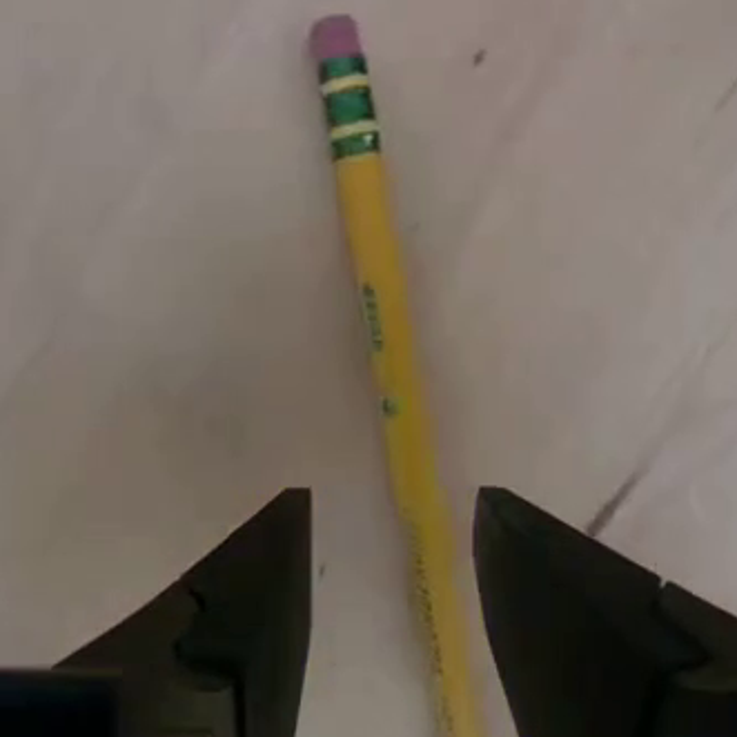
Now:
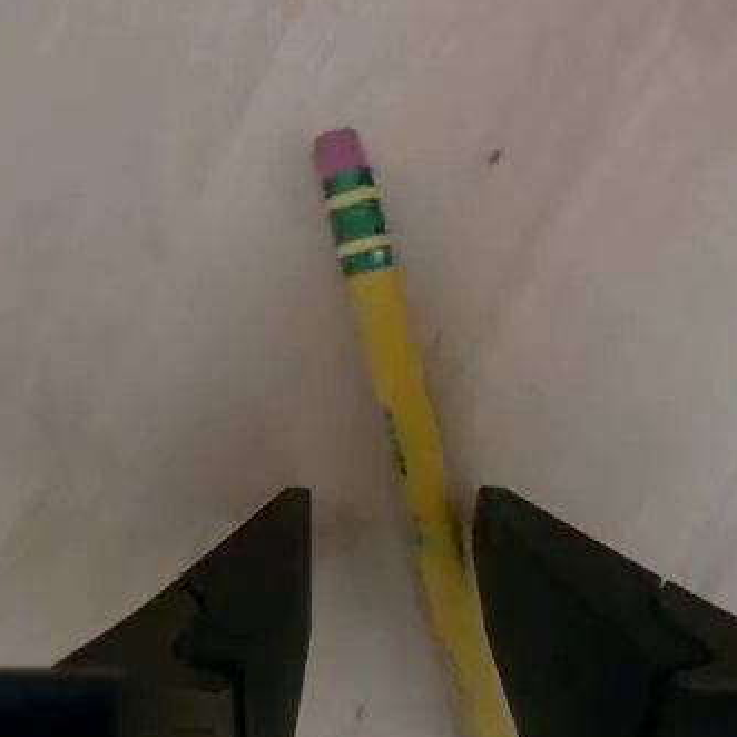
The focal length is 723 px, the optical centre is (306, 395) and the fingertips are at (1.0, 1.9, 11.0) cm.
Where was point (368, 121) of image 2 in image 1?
[365, 12]
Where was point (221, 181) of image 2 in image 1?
[220, 63]
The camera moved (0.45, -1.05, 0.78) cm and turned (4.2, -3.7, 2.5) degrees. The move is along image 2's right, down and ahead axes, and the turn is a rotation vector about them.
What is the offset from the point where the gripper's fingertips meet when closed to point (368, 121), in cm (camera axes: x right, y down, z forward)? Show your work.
Same point in image 1: (365, 12)
Lens distortion: small
Without the rotation = (365, 12) rotated by (-4.2, 3.7, -2.5) degrees = (394, 72)
Shift in y = 72 - 121 = -49 px
Pixels from centre = 72 - 395 = -323 px
Depth = (focal length · move down - pixels from centre · move ahead) / shift = (723 · (-1.05) - (-323) · 0.78) / (-49) = (-759.15 - (-251.94)) / (-49) = -507.21 / (-49) = 10.4 cm
Right of the camera = (x - centre x) · depth / focal length = (368 - 306) · 10.4 / 723 = 0.9 cm
Down from the camera = (y - centre y) · depth / focal length = (121 - 395) · 10.4 / 723 = -3.9 cm
Offset = (right, down, depth) - fingertips = (0.9, -3.9, 10.4) - (1.0, 1.9, 11.0) = (-0.1, -5.8, -0.6) cm
Would the fingertips close on that exact spot? no
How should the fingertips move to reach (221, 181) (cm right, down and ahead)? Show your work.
Same point in image 1: (220, 63)
Lens distortion: small
Without the rotation = (220, 63) rotated by (-4.2, 3.7, -2.5) degrees = (256, 130)
Shift in y = 130 - 181 = -51 px
Pixels from centre = 130 - 395 = -265 px
Depth = (focal length · move down - pixels from centre · move ahead) / shift = (723 · (-1.05) - (-265) · 0.78) / (-51) = (-759.15 - (-206.7)) / (-51) = -552.45 / (-51) = 10.8 cm
Right of the camera = (x - centre x) · depth / focal length = (221 - 306) · 10.8 / 723 = -1.3 cm
Down from the camera = (y - centre y) · depth / focal length = (181 - 395) · 10.8 / 723 = -3.2 cm
Offset = (right, down, depth) - fingertips = (-1.3, -3.2, 10.8) - (1.0, 1.9, 11.0) = (-2.3, -5.1, -0.2) cm
Would the fingertips close on that exact spot? no
